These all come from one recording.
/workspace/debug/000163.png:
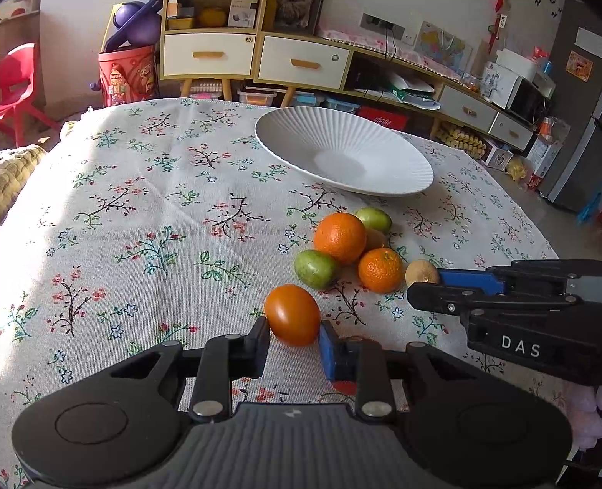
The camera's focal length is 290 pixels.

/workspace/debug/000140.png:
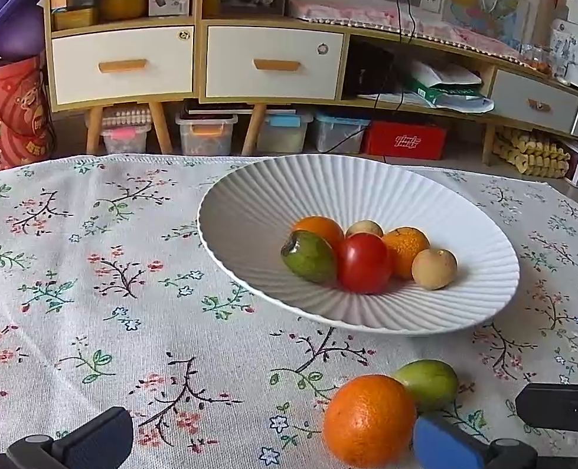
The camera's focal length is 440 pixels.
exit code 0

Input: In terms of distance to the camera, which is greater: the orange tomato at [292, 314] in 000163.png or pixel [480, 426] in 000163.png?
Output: The more distant is the orange tomato at [292, 314] in 000163.png.
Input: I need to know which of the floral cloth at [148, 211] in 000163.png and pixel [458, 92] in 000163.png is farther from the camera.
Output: Pixel [458, 92] in 000163.png is further.
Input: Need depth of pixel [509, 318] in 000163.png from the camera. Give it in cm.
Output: It's roughly 9.6 cm from the lens.
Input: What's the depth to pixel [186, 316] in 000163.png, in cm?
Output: About 16.9 cm from the camera.
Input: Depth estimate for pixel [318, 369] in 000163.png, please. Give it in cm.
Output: Approximately 16.2 cm.
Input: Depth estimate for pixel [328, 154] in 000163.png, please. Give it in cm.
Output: 34.6 cm or so.
